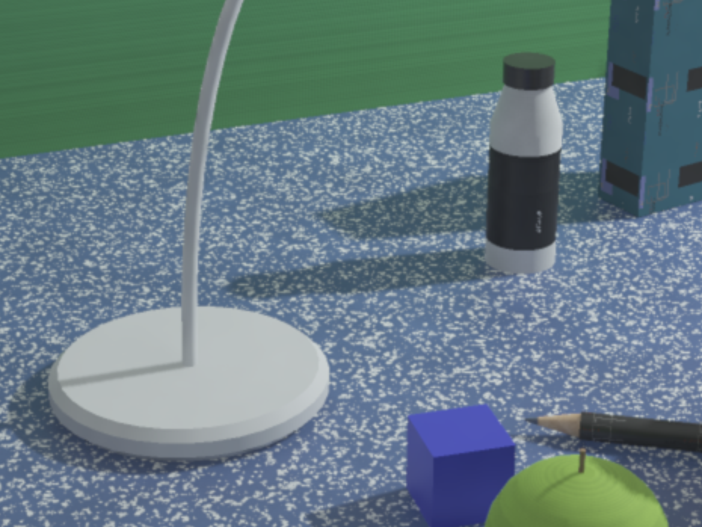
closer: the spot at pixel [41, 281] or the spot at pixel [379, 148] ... The spot at pixel [41, 281]
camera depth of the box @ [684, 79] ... 1.100 m
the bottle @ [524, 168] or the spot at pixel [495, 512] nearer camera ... The spot at pixel [495, 512]
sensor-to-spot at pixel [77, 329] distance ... 0.980 m
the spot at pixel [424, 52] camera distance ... 1.400 m
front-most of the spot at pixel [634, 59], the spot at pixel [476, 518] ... The spot at pixel [476, 518]
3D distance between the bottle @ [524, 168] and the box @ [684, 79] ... 0.148 m
